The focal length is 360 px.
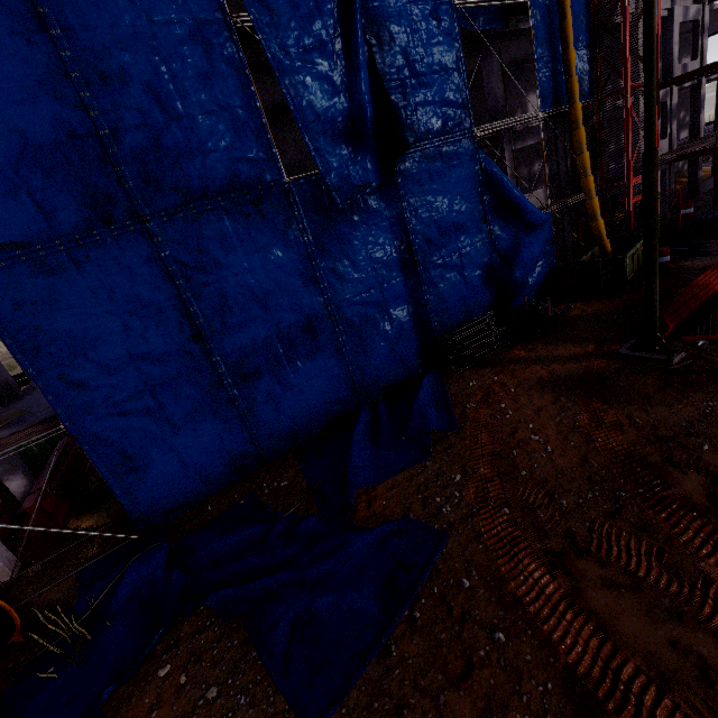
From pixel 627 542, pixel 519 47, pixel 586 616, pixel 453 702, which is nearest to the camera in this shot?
pixel 453 702

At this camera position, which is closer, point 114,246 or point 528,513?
point 528,513

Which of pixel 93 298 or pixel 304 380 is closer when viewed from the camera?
pixel 93 298

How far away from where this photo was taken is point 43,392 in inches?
348

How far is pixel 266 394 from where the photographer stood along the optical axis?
11.6m

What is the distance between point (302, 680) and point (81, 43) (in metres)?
13.6

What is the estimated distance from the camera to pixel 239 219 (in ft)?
33.7

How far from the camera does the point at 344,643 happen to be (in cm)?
627

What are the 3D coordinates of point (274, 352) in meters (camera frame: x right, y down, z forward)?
(-2.72, -0.20, 11.51)

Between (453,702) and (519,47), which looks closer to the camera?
(453,702)

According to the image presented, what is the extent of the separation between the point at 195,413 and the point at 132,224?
5.33 meters

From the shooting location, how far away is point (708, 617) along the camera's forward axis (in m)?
5.15

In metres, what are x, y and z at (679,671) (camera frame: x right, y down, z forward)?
(4.28, 4.18, 4.80)

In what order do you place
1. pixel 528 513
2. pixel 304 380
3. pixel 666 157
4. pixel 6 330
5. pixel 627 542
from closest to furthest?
pixel 627 542
pixel 528 513
pixel 6 330
pixel 304 380
pixel 666 157

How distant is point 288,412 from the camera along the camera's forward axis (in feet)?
39.8

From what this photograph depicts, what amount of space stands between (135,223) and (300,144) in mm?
10099

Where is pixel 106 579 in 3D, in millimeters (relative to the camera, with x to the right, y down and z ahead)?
(-6364, 5546, 9031)

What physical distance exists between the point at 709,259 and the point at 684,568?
1675 cm

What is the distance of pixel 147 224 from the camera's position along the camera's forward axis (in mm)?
9242

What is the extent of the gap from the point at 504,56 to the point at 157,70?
18.3m

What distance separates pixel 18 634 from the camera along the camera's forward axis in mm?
8156

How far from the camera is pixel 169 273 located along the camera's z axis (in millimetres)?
9688

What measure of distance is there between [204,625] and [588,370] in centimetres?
1226
